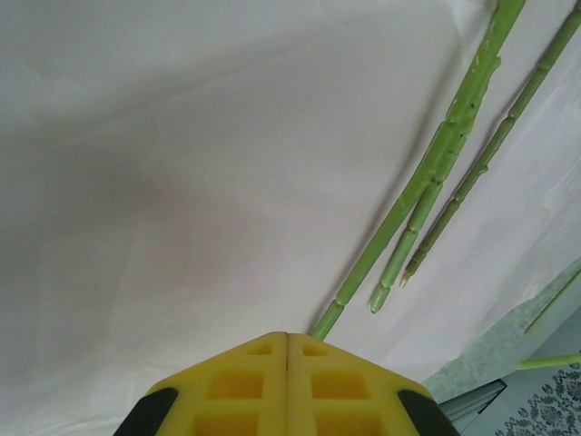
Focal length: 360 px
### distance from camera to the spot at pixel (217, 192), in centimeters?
About 8.9 centimeters.

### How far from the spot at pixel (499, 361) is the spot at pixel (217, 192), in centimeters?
Estimated: 49.5 centimeters.

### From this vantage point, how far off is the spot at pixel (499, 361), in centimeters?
It's 44.7 centimeters away.

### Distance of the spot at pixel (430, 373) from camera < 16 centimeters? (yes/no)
No

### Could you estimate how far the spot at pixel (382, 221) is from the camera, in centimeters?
That's 13.3 centimeters.

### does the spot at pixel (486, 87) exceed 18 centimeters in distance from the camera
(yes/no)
No

